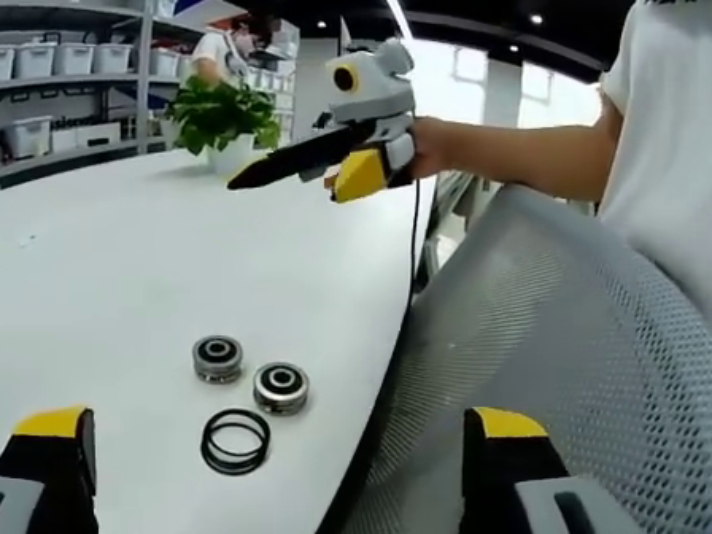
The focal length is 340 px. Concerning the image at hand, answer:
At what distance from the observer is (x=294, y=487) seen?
0.576 feet

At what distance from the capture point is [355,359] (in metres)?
0.300

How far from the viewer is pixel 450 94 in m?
5.035

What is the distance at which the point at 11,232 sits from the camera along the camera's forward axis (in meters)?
0.380

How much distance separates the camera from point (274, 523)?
14.9 centimetres

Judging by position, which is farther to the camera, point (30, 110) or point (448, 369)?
point (30, 110)

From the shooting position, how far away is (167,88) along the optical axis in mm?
2509

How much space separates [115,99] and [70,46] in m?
0.956

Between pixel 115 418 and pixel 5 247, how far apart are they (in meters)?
0.469

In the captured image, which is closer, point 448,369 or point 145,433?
point 145,433

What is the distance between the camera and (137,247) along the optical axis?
425 mm

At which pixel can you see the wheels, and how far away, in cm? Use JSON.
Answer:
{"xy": [218, 358], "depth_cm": 24.1}

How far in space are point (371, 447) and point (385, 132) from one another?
0.841ft

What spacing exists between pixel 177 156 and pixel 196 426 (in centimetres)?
133.0

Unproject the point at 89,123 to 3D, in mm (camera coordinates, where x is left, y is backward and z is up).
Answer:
(2142, -1945, 1222)

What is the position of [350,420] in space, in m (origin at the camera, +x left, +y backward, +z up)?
(0.001, -0.236, -0.115)

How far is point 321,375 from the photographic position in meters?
0.275

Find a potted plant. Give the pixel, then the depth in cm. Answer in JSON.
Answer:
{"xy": [218, 115], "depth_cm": 82.4}

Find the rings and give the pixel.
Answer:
(237, 442)
